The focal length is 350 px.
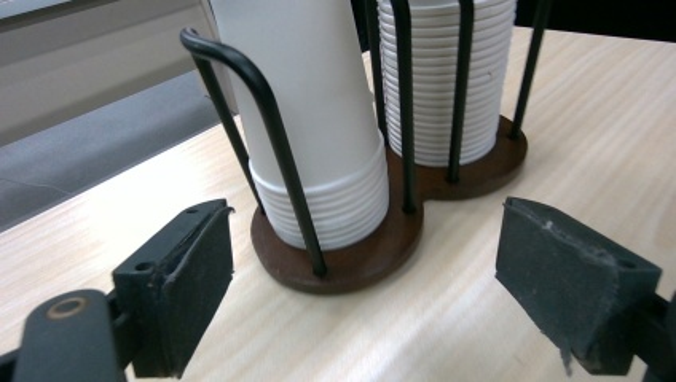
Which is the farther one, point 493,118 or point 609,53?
point 609,53

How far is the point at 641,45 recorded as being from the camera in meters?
0.34

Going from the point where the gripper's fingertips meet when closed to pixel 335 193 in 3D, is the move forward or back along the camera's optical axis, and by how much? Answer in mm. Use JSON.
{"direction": "forward", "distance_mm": 53}

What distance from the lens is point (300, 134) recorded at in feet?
0.48

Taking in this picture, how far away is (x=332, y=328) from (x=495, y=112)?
6.30 inches

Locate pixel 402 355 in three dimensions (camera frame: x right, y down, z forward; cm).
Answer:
(2.9, 7.4, 15.3)

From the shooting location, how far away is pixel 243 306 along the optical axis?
0.607ft

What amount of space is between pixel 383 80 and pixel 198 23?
1365 millimetres

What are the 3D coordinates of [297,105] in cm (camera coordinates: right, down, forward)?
(-1.6, -3.4, 14.0)

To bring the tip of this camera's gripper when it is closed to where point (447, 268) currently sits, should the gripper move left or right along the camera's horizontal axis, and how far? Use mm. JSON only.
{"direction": "right", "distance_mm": 48}

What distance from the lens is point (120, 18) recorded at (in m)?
1.16

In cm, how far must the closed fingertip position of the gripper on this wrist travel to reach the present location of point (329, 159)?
5.0

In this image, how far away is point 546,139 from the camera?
0.819 feet

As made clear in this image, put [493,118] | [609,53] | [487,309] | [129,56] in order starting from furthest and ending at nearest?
[129,56] → [609,53] → [493,118] → [487,309]

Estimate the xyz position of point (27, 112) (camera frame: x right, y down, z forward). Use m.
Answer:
(-1.029, -0.261, 1.141)

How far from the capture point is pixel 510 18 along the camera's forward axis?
18.2 cm

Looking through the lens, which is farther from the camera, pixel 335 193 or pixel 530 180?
pixel 530 180

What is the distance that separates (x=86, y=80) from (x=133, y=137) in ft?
1.72

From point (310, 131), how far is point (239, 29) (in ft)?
0.15

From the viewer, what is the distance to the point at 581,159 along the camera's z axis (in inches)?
8.98

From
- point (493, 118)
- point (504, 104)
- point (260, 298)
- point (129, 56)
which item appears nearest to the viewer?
point (260, 298)

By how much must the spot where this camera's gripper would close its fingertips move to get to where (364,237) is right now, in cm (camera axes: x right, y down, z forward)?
(0.5, 2.0, 7.8)

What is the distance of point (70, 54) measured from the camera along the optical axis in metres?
1.13

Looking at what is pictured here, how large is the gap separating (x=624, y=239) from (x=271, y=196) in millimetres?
184

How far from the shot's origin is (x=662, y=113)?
25.1cm

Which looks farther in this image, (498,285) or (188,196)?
(188,196)

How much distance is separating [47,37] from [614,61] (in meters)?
1.44
